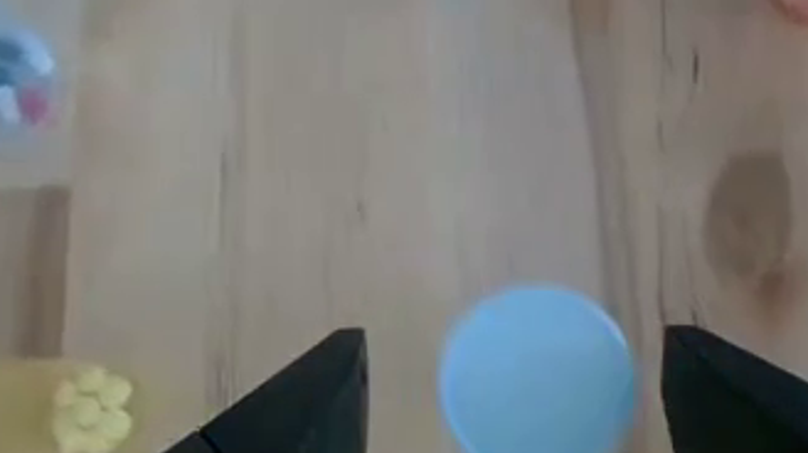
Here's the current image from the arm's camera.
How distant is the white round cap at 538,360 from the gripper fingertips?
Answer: Close to 4 millimeters.
